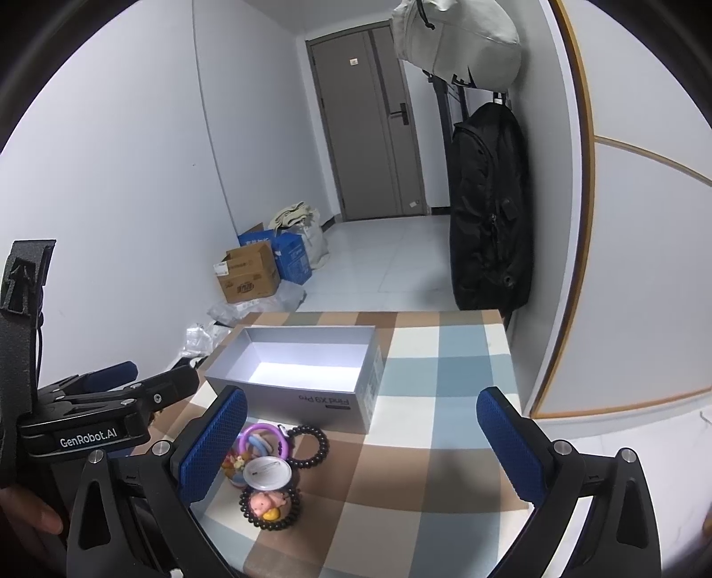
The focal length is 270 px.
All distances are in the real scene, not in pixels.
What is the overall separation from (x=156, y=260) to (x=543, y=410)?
1.395m

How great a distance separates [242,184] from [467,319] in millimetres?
1528

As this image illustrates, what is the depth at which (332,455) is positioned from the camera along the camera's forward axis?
9.07 inches

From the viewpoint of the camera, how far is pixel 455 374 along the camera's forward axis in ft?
0.954

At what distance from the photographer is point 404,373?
309mm

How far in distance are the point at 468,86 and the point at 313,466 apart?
1.981 feet

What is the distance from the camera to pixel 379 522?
0.167 metres

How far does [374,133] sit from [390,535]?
8.652 feet

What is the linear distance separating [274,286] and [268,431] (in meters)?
1.064

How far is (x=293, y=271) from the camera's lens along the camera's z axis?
4.822 ft

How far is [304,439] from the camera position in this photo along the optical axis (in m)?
0.251

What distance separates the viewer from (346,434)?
0.251 m

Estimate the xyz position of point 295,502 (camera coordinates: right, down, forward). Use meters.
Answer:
(-0.058, 0.163, 0.184)

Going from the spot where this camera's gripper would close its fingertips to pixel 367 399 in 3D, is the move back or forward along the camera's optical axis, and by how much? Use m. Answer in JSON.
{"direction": "forward", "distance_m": 0.120}

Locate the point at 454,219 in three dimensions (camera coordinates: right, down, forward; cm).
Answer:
(17.6, -17.2, 49.2)

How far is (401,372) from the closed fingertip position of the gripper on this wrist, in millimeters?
192

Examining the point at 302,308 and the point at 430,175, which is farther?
the point at 430,175

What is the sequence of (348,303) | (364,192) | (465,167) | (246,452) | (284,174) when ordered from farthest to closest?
(364,192), (284,174), (348,303), (465,167), (246,452)

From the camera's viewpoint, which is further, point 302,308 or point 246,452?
point 302,308

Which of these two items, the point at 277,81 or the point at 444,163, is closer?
the point at 277,81

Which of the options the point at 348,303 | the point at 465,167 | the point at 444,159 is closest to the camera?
the point at 465,167

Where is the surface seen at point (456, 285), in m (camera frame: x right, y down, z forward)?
(0.204, -0.052, 0.581)

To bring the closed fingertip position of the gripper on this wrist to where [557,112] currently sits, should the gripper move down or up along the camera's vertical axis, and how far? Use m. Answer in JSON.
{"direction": "up", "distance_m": 0.294}

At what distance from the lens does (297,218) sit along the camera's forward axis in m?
1.488

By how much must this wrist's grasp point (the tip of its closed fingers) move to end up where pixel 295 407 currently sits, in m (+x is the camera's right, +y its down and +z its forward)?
(-0.066, 0.058, 0.116)

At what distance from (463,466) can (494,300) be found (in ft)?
1.240

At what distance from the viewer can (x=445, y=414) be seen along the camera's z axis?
0.248m
